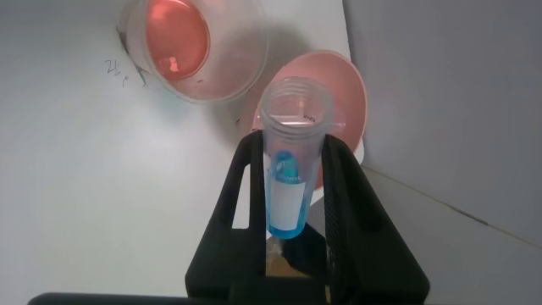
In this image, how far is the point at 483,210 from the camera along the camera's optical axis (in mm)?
334

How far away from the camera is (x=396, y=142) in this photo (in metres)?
0.391

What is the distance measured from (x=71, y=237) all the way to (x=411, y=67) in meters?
0.393

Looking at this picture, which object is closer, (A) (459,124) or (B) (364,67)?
(A) (459,124)

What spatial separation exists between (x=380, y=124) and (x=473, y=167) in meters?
0.127

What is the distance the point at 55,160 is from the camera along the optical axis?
0.230 meters

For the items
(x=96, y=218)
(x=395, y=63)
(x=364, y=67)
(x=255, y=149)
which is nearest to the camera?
(x=255, y=149)

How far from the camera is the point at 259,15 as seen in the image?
11.08 inches

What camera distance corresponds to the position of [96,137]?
0.788ft

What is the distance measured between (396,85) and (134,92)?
11.62 inches

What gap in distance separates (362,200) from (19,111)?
254 millimetres

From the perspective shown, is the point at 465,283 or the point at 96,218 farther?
the point at 465,283

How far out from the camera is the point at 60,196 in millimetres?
241

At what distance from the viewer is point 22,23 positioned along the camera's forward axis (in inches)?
7.56

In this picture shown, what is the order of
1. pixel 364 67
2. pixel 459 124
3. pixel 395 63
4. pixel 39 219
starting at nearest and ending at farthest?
pixel 39 219 → pixel 459 124 → pixel 395 63 → pixel 364 67

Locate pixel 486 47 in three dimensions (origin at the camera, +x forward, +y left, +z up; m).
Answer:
(0.239, -0.191, 0.095)

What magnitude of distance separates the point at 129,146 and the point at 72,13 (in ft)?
0.372

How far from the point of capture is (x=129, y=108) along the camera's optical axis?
0.808ft

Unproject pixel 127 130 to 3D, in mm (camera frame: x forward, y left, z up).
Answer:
(252, 130, 23)

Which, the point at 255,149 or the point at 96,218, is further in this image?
the point at 96,218

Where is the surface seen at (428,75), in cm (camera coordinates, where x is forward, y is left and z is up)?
(29.7, -17.4, 8.7)

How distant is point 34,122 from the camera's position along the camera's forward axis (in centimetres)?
21.3

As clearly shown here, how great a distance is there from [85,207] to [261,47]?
235 mm
